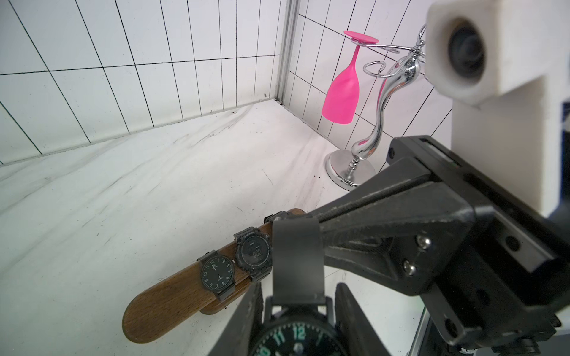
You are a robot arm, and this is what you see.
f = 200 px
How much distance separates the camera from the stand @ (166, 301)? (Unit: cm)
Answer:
21.7
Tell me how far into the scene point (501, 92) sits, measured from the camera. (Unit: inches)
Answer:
2.3
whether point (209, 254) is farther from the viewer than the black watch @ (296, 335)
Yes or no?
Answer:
Yes
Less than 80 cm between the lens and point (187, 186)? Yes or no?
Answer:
Yes
